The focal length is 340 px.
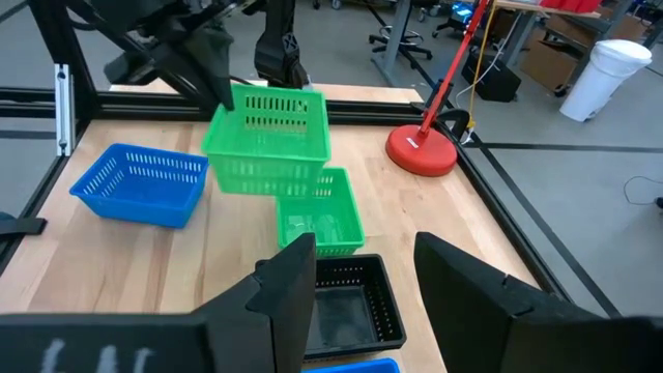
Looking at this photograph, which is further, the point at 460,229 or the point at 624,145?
the point at 624,145

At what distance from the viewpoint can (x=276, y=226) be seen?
507 mm

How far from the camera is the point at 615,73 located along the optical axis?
2.440 metres

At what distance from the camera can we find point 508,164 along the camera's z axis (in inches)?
83.92

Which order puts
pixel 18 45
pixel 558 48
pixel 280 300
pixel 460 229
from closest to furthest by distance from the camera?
1. pixel 280 300
2. pixel 460 229
3. pixel 18 45
4. pixel 558 48

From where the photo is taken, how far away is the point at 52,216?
461mm

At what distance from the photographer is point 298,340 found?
7.7cm

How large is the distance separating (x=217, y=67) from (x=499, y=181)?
6.528 ft

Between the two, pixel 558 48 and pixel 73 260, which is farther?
pixel 558 48

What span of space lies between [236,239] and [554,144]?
2.624 meters

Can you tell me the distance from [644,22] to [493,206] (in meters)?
3.333

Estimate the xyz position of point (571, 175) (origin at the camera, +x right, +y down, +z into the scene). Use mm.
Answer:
(1543, -78, 2153)

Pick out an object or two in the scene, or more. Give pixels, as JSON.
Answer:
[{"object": "bright green basket", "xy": [270, 140]}]

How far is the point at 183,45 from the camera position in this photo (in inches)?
12.66

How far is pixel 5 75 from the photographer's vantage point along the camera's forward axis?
2.090 meters

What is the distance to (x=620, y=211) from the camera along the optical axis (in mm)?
1955

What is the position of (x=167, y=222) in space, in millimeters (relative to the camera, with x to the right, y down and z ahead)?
(-231, 48, 464)

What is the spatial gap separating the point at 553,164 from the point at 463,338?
8.475 ft
